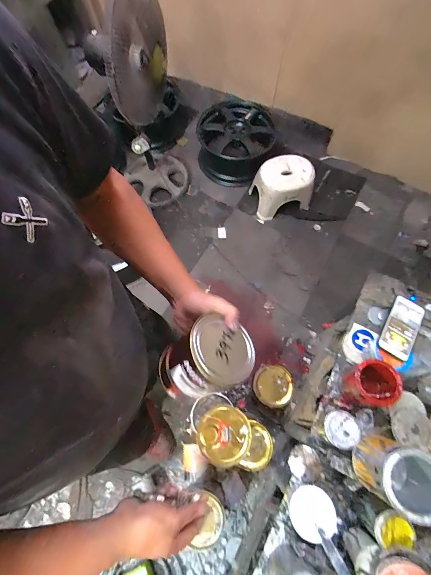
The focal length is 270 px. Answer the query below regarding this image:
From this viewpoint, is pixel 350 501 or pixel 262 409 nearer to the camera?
pixel 350 501

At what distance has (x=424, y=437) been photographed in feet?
2.06

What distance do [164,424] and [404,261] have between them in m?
1.68

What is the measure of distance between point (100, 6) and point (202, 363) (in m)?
2.26

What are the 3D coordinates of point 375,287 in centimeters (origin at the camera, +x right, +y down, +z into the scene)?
(51.0, -0.1, 87.1)

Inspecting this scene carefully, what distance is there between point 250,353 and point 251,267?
115.5 centimetres

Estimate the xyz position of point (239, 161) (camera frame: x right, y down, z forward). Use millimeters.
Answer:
(151, -775, 1681)

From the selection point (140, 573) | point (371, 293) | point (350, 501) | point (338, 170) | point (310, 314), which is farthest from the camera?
point (338, 170)

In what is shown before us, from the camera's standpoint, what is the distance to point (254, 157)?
163.6 cm

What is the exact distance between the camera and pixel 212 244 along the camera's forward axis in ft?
5.09

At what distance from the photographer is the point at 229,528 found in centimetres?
111.4

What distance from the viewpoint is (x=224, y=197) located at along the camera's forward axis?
68.20 inches

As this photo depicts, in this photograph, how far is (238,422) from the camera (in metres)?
0.85

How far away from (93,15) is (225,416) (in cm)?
234.3

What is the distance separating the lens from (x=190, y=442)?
3.892 feet

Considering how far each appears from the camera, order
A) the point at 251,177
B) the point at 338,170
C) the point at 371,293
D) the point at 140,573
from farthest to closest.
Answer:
the point at 338,170
the point at 251,177
the point at 140,573
the point at 371,293

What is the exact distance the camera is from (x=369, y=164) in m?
2.17

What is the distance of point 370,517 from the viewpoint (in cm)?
57.0

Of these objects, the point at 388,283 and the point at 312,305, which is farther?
the point at 312,305

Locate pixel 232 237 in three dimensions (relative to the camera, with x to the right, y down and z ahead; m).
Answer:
(0.103, -0.294, 1.614)

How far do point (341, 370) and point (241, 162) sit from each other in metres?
1.37

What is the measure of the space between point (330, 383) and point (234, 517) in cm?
81.4

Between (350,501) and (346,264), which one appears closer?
(350,501)
